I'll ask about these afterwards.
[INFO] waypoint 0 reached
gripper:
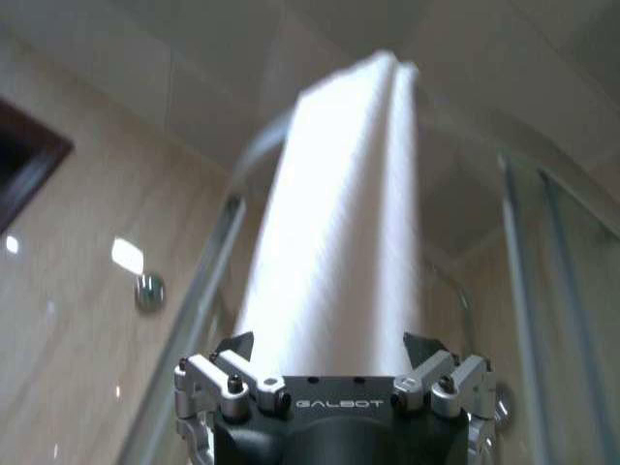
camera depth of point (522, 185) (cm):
48.0
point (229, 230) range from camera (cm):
69.4
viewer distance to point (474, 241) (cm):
121.1
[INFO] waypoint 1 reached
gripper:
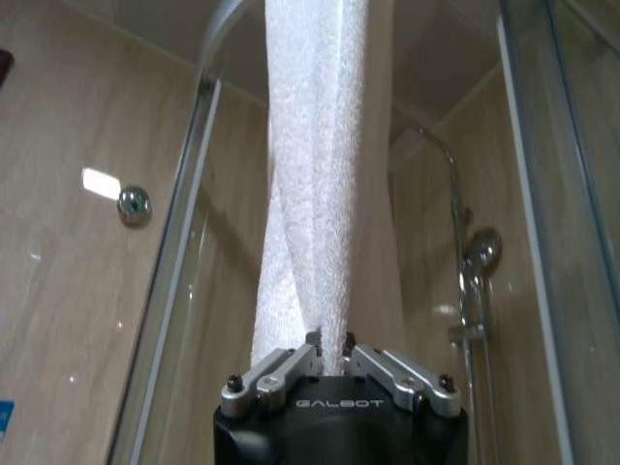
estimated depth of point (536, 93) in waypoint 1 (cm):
41.7
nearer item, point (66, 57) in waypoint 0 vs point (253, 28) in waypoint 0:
point (253, 28) in waypoint 0
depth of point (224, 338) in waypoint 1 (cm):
95.2
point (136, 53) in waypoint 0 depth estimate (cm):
104.7
